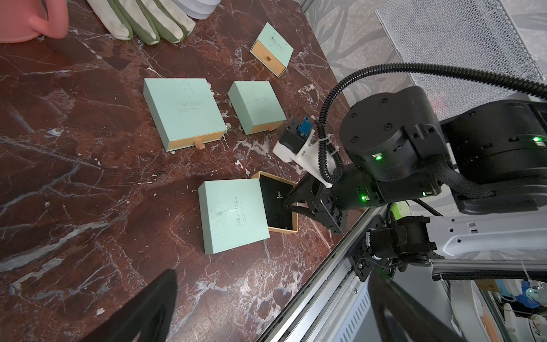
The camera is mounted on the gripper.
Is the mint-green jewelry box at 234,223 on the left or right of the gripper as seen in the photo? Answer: Looks like left.
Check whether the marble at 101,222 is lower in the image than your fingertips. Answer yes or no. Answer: No.
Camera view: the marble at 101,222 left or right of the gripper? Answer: Looks like left.
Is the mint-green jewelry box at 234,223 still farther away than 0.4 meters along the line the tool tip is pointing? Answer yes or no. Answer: no
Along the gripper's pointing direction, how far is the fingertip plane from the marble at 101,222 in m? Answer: Around 0.110 meters forward.
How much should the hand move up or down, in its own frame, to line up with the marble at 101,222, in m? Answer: The up/down offset of the marble at 101,222 from the tool axis, in the gripper's own frame, is 0.063 meters down.
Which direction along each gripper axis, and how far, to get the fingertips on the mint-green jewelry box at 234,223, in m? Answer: Shift 0.054 meters left, 0.100 meters down and 0.151 meters forward.
